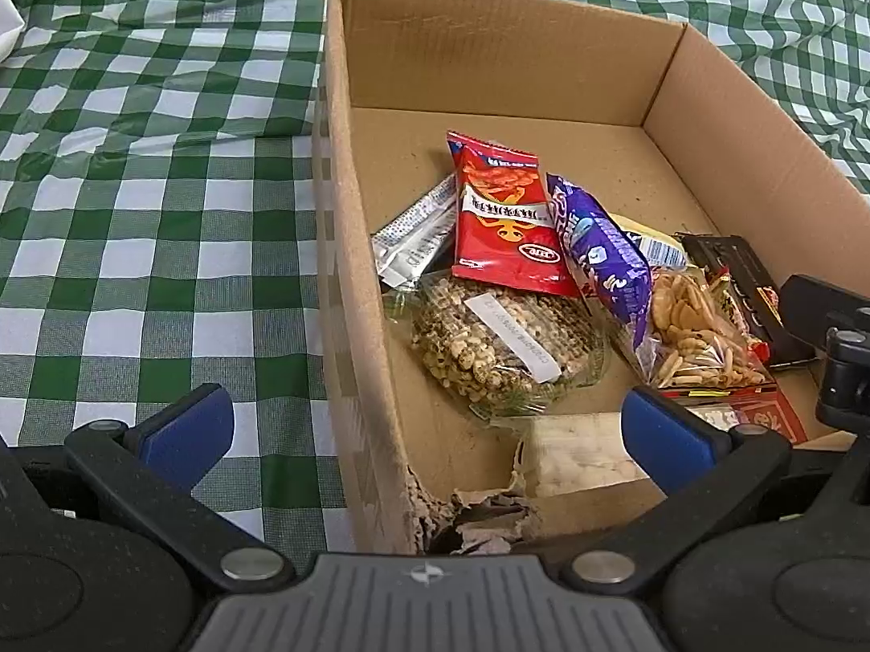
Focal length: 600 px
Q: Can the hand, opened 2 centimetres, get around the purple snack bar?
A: No.
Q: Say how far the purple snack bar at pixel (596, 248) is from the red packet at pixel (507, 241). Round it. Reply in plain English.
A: The vector from the purple snack bar at pixel (596, 248) to the red packet at pixel (507, 241) has a length of 5 centimetres.
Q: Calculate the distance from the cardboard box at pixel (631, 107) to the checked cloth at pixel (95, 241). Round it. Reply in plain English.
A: distance from the cardboard box at pixel (631, 107) to the checked cloth at pixel (95, 241) is roughly 42 centimetres
